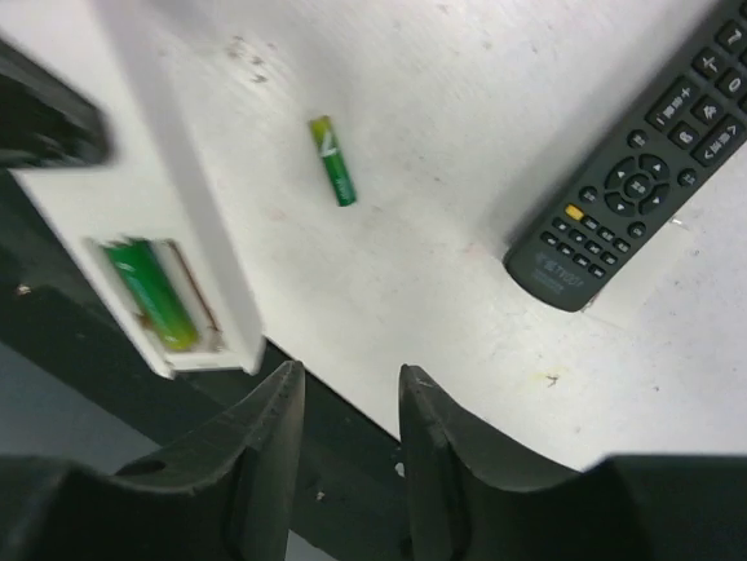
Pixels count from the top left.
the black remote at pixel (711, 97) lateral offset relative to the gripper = 14.3 cm right.
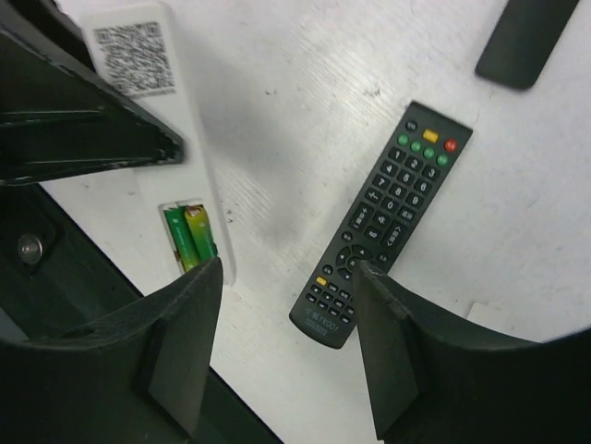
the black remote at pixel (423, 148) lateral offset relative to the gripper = 9.2 cm right.
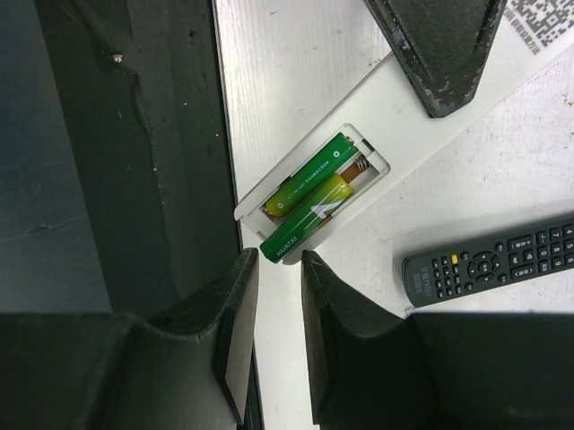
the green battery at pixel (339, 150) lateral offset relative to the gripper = 2.2 cm right.
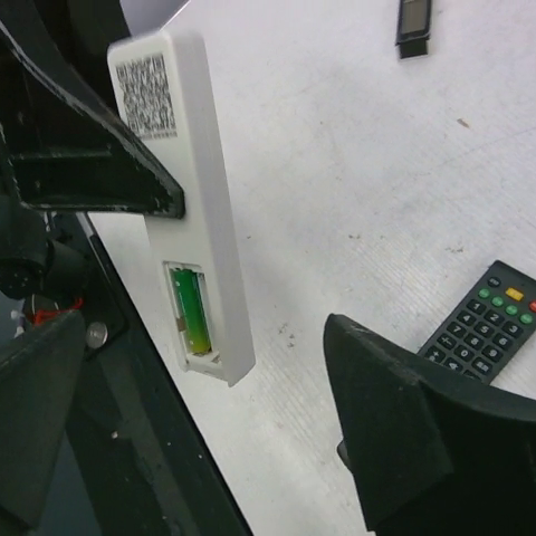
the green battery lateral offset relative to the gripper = 0.7 cm left.
